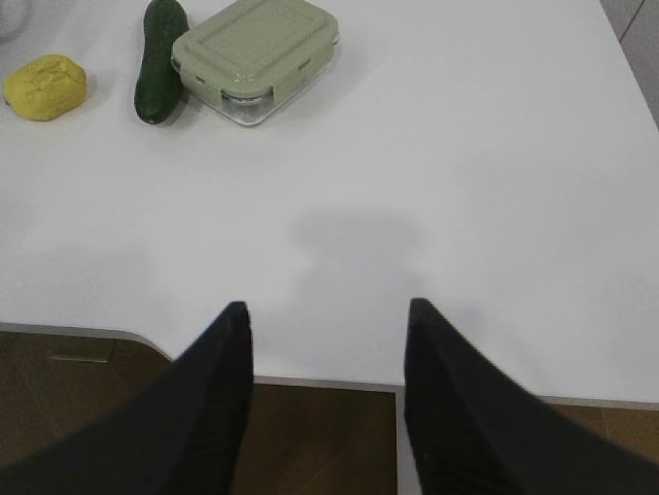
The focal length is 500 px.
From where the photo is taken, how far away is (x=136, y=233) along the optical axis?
0.390m

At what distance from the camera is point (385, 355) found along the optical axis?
0.346 m

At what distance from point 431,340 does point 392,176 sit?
0.346 meters

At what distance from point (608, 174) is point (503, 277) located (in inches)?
6.12

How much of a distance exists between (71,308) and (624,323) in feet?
1.288

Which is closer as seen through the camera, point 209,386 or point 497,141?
point 209,386

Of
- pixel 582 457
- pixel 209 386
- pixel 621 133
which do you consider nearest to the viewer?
pixel 582 457

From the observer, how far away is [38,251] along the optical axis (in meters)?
0.377

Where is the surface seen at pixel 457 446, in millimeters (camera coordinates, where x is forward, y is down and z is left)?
(81, 35, -20)

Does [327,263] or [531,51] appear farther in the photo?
[531,51]

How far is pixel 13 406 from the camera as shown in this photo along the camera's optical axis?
1069mm

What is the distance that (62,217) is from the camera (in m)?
0.395

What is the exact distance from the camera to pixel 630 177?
0.448 m

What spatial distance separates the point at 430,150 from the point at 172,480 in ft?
1.377

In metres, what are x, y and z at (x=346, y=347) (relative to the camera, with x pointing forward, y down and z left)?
(0.347, 0.081, -0.010)

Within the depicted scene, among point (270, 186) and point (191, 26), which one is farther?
point (191, 26)

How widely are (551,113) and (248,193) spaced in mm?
301

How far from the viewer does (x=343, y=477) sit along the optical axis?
40.41 inches

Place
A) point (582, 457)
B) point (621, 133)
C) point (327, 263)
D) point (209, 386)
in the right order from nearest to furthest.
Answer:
point (582, 457) → point (209, 386) → point (327, 263) → point (621, 133)

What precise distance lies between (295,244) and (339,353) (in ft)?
0.303

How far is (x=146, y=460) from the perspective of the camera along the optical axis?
63 millimetres

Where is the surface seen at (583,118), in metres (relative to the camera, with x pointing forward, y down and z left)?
(0.489, -0.106, -0.241)

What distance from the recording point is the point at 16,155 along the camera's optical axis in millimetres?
428
